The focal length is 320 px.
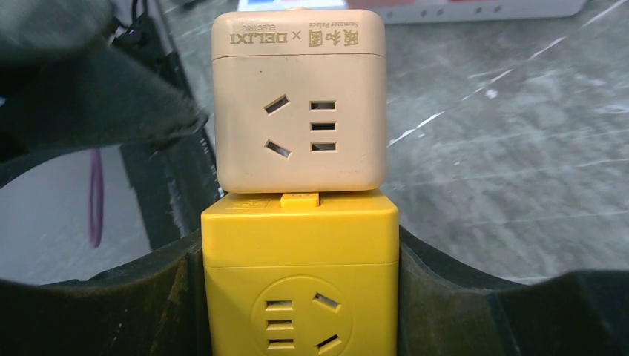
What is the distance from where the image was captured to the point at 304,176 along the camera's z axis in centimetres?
10.1

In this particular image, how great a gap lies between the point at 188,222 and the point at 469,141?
29.5cm

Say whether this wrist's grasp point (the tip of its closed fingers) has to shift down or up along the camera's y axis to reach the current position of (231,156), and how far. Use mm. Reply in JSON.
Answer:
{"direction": "up", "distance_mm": 25}

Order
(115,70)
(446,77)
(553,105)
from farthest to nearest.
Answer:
(446,77) → (553,105) → (115,70)

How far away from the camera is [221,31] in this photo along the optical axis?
98mm

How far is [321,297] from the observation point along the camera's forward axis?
0.094 metres

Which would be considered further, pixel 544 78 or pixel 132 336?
pixel 544 78

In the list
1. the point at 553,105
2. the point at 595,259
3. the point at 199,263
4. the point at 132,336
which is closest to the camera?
the point at 132,336

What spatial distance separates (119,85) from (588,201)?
292 millimetres

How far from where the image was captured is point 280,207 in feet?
0.320

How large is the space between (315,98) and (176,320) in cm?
7.2

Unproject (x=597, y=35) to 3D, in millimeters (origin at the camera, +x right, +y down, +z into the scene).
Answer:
(199, -101, 228)

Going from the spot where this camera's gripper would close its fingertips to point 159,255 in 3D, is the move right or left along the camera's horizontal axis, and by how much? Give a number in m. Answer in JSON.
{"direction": "left", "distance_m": 0.040}

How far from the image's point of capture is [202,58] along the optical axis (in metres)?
0.392

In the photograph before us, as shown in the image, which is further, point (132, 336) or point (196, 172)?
point (196, 172)

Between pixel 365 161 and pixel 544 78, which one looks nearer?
pixel 365 161

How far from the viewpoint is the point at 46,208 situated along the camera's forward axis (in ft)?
1.575

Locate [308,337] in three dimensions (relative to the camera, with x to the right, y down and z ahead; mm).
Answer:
(-4, 47, 94)

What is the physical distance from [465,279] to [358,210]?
33mm

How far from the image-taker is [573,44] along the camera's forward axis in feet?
0.765

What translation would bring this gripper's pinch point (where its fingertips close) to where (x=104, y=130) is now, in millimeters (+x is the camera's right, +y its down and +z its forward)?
(-96, -41, 1)

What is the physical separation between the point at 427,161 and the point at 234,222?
0.208 metres

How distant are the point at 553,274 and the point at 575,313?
0.231m

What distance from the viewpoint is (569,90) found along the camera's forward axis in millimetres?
230

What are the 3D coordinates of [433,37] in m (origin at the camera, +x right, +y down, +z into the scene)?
(0.098, -0.121, 0.277)

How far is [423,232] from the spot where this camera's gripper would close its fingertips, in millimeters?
142

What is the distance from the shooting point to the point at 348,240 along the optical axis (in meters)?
0.092
